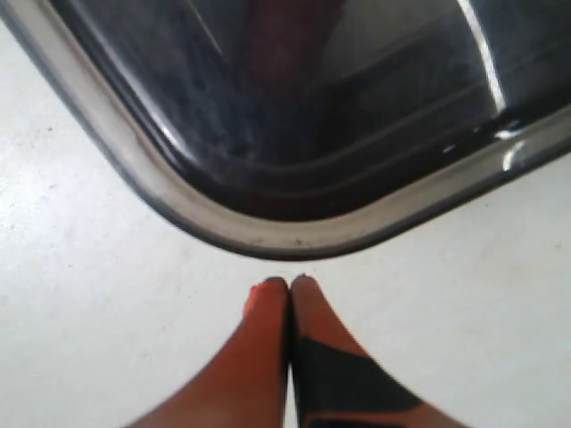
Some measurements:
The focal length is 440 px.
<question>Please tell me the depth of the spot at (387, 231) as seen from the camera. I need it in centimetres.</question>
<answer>18.1 centimeters</answer>
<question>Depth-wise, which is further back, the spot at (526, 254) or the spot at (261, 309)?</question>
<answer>The spot at (526, 254)</answer>
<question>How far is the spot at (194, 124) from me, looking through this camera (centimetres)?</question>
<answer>16.5 centimeters</answer>
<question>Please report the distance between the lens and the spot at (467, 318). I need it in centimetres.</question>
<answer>19.9 centimeters</answer>
